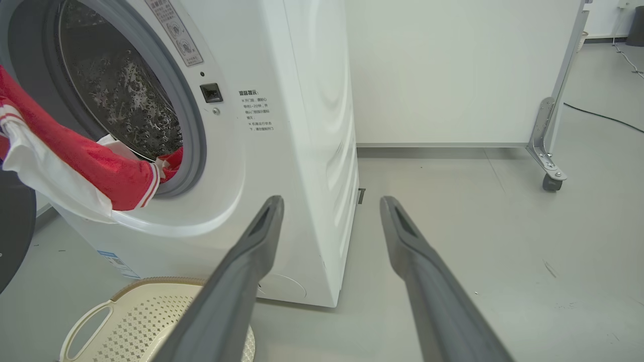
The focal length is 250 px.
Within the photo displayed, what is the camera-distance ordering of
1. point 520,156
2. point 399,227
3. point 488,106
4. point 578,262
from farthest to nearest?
point 520,156 → point 488,106 → point 578,262 → point 399,227

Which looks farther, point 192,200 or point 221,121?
point 192,200

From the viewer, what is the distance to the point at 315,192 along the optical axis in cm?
36.9

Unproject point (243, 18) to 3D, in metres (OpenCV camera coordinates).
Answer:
(-0.066, -0.163, 0.224)

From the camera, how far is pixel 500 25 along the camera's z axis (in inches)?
25.60

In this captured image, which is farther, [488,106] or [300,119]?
[488,106]

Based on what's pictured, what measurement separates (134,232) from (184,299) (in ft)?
0.575

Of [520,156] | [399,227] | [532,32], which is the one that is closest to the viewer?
[399,227]

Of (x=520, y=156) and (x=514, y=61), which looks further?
(x=520, y=156)

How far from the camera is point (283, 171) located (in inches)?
12.53

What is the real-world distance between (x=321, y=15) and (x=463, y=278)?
610 mm

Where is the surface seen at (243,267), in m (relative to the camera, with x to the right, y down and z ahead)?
(-0.023, 0.022, 0.076)

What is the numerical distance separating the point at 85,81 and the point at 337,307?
67.6cm

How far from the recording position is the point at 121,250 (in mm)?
572

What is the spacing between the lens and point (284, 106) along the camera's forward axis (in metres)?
0.267

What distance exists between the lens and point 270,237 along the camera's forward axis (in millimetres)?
90

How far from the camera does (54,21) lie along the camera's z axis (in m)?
0.351

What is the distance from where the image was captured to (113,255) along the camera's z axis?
0.604 meters

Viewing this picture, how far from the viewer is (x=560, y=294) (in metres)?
0.497

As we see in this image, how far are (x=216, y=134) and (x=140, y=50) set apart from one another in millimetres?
119

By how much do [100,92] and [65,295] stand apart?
661 mm

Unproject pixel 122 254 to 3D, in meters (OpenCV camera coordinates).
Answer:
(-0.468, 0.139, 0.587)

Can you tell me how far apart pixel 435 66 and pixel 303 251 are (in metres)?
0.714
